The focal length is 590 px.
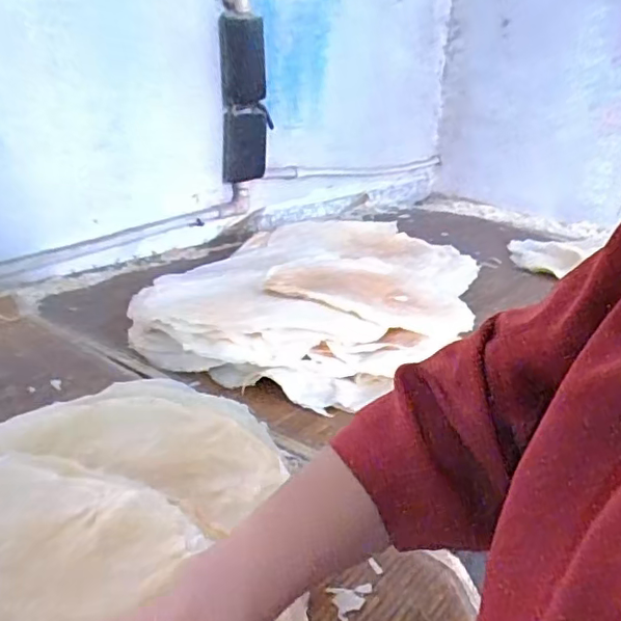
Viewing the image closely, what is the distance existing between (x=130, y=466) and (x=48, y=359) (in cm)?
33.0

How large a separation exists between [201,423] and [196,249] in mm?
805

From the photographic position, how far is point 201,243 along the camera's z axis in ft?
4.62

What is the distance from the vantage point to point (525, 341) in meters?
0.30

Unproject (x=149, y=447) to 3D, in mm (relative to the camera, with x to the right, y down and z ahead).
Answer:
(-167, 141, 610)

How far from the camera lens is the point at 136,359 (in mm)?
833

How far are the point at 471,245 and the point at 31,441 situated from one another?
1285 millimetres

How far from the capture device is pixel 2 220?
1068mm

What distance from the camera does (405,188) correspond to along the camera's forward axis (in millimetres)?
2200

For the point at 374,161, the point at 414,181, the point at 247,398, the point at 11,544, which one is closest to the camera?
the point at 11,544

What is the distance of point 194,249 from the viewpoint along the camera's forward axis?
138.4 centimetres

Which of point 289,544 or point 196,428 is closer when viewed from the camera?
point 289,544

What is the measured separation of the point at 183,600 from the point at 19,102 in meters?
0.99

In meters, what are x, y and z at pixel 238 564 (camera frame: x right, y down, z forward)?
(-0.036, 0.128, 0.297)

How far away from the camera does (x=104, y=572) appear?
0.42m

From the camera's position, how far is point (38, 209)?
111.6 centimetres

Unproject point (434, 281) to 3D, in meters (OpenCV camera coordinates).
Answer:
(0.236, -0.054, 1.120)

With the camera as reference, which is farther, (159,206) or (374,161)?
(374,161)

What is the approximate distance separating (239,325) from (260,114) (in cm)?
85.1

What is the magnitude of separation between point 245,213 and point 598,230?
1.13 m

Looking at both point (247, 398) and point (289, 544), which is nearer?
point (289, 544)

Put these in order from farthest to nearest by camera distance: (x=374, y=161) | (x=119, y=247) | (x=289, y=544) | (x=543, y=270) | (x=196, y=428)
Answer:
(x=374, y=161)
(x=543, y=270)
(x=119, y=247)
(x=196, y=428)
(x=289, y=544)

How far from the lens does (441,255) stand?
4.092 feet
